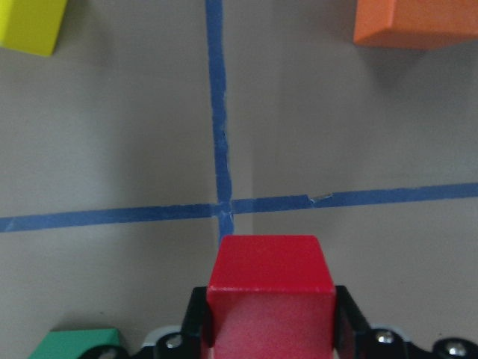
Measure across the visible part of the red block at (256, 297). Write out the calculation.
Real size ≈ 4.9 cm
Endpoints: (207, 297), (334, 297)
Size in pixels = 334 − 207 = 127 px
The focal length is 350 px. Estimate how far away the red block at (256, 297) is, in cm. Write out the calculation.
Distance = focal length × real size ÷ size in pixels = 350 × 4.9 ÷ 127 = 13.5 cm
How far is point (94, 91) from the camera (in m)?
0.209
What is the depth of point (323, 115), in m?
0.217
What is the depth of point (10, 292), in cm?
23.5
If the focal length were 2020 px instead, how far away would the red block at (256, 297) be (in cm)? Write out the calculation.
Distance = focal length × real size ÷ size in pixels = 2020 × 4.9 ÷ 127 = 77.9 cm
